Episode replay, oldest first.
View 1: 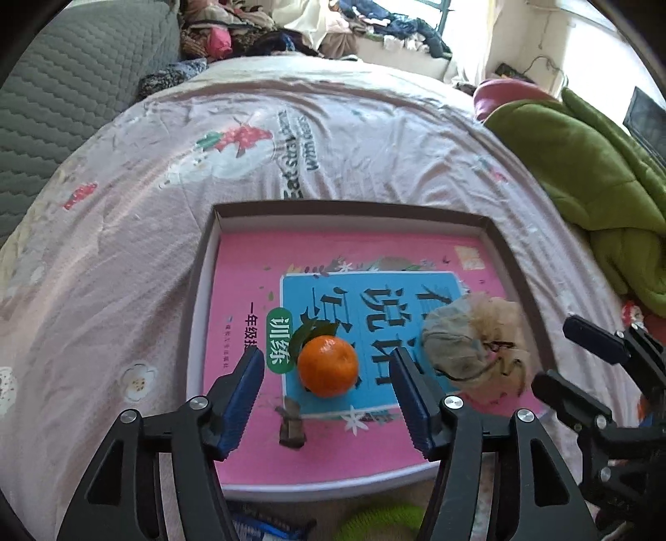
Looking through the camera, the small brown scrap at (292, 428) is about 5.9 inches away.
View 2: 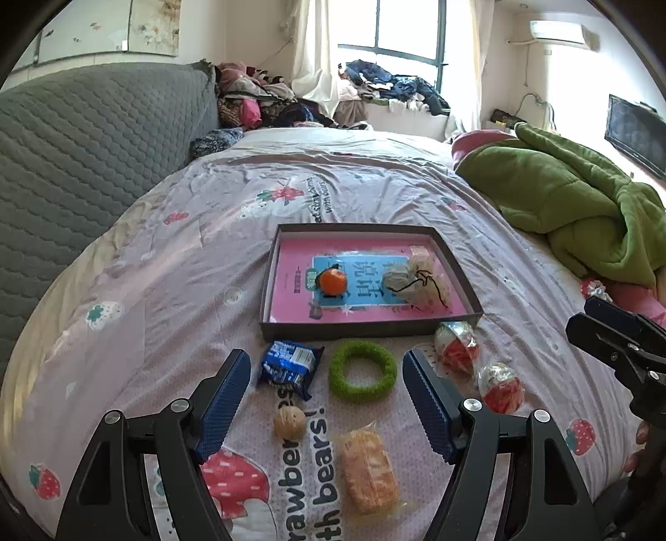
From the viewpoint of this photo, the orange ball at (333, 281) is 14.0 inches away.
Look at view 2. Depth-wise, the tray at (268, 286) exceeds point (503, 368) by 5.1 inches.
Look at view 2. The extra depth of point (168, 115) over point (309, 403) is 21.5 inches.
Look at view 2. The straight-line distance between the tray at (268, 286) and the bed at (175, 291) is 6.2 inches.
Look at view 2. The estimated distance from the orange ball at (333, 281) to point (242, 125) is 63.8 inches.
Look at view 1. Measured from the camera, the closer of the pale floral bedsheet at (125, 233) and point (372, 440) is point (372, 440).
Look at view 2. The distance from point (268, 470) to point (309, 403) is 3.4 inches.
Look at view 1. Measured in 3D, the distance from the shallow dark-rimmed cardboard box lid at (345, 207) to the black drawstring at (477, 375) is 7.2 inches.
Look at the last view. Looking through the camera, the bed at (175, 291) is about 14.0 inches away.
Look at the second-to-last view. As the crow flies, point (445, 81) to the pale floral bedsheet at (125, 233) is 116.4 inches.
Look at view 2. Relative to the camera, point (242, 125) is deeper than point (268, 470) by 48.4 inches.
